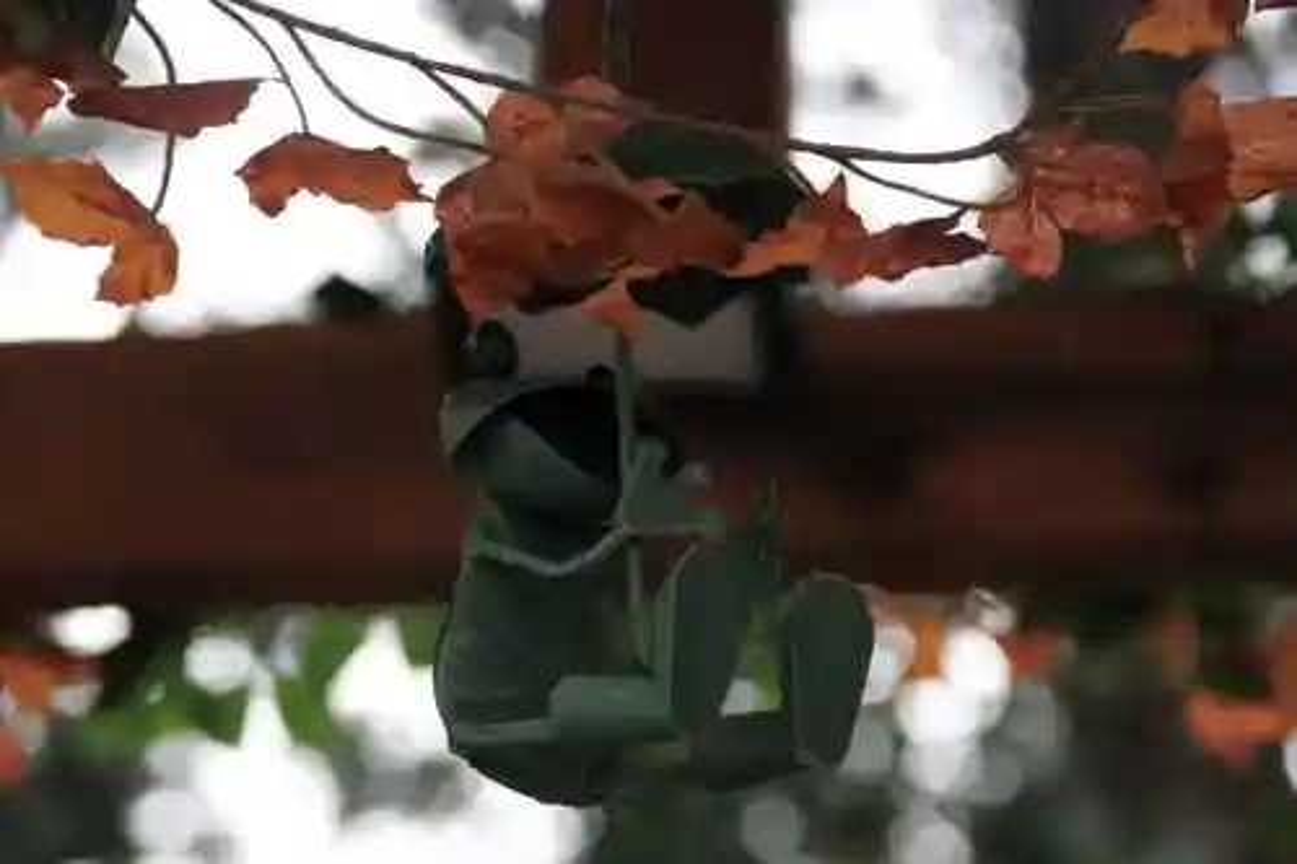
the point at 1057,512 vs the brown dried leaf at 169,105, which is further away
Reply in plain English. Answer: Comparing the brown dried leaf at 169,105 and the point at 1057,512, the more distant object is the point at 1057,512.
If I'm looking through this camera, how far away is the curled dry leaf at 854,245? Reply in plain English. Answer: From the viewpoint of this photo, the curled dry leaf at 854,245 is 1.17m away.
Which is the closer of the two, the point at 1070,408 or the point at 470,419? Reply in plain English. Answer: When the point at 1070,408 and the point at 470,419 are compared by distance to the camera, the closer is the point at 470,419.
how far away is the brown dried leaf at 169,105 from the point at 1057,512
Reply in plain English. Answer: Straight-line distance, the point at 1057,512 to the brown dried leaf at 169,105: 0.56m.
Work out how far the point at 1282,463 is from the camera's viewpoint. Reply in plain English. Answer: Along the camera's viewing axis, the point at 1282,463 is 1.56m out.
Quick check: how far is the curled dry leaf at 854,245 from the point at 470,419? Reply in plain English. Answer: Going straight from the curled dry leaf at 854,245 to the point at 470,419 covers 0.16m.
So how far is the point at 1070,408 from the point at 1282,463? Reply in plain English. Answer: Between the point at 1070,408 and the point at 1282,463, the distance is 0.10m.
